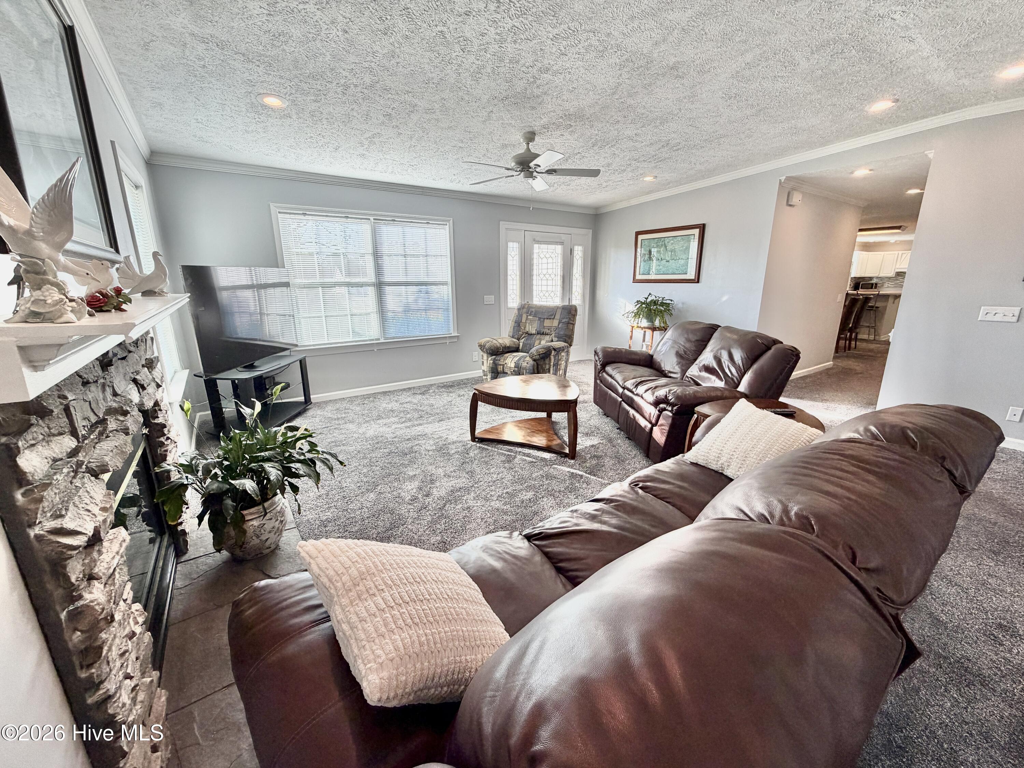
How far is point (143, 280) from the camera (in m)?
1.729
